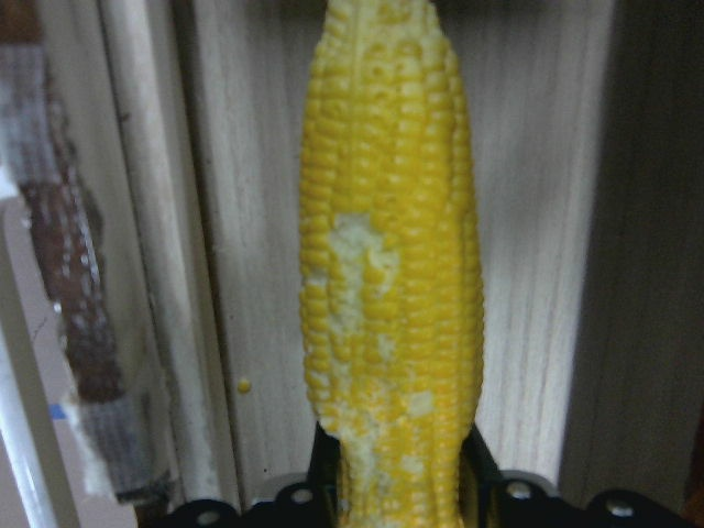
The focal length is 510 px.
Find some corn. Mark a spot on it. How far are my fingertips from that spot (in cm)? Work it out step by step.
Where the fingertips would meet: at (394, 449), depth ≈ 16.0 cm
Corn: at (391, 252), depth ≈ 11.0 cm
Forward = object depth − fingertip depth = 11.0 − 16.0 = -5.0 cm
Right of the fingertips ≈ -0.5 cm
Down from the fingertips ≈ -6.0 cm
Straight-line distance = √(forward² + right² + down²) = √((-5.0)² + (-0.5)² + (-6.0)²) = 7.8 cm
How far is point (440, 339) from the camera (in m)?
0.119
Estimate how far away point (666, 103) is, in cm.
17.2
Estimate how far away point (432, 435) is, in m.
0.128
